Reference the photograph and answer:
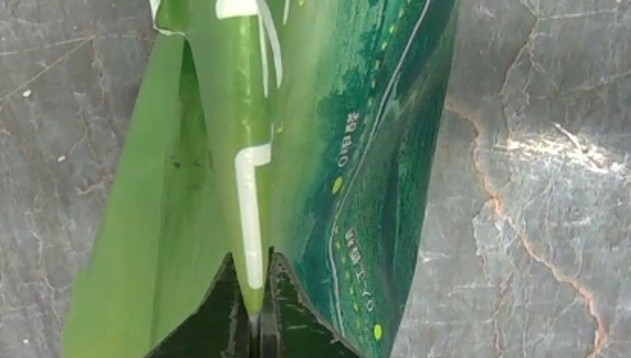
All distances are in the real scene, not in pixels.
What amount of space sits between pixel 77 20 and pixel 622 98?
0.800 ft

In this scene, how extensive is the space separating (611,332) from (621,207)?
0.061m

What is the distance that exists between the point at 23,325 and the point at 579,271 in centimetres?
28.3

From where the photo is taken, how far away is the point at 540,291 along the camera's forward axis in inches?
12.32

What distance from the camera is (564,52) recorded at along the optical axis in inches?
11.22

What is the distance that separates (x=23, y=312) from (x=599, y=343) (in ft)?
0.954

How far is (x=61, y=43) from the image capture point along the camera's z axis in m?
0.304

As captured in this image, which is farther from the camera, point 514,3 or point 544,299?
point 544,299

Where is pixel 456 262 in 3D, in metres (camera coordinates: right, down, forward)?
(0.065, 0.039, 0.313)

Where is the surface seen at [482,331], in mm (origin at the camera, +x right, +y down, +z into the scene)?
(79, 73, 321)

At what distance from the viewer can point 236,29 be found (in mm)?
95

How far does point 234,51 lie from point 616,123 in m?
0.240

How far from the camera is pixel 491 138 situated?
0.297 m

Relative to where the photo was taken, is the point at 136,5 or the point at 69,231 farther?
the point at 69,231

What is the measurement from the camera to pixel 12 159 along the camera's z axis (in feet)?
1.055

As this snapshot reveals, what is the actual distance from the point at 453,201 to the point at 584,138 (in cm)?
6.1

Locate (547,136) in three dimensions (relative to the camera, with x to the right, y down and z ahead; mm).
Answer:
(100, -18, 295)

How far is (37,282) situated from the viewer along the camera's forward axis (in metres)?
0.338

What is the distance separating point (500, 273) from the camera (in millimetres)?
312

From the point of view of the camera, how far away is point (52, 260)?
0.334 meters
